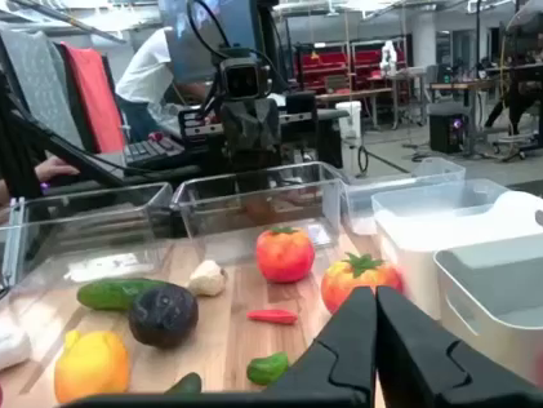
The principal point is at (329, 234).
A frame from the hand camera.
position of the green vegetable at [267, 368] wrt camera, x right, y down, z forward, units centimetres?
(-5.4, 10.9, 34.2)
